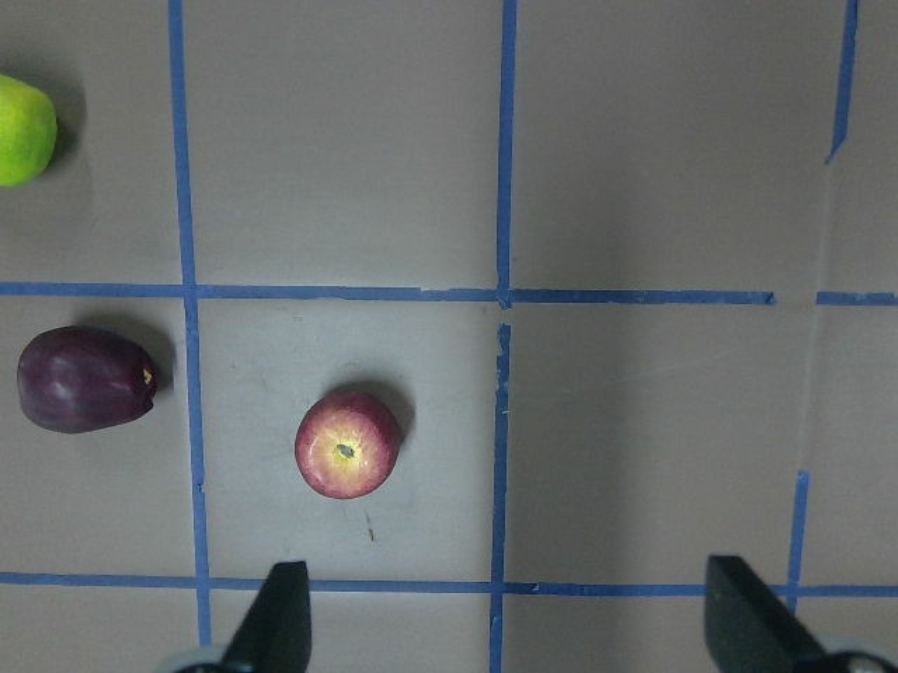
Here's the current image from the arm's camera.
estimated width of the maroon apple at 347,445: 7 centimetres
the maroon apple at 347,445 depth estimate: 45 centimetres
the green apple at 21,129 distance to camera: 42 centimetres
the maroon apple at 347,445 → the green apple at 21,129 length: 30 centimetres
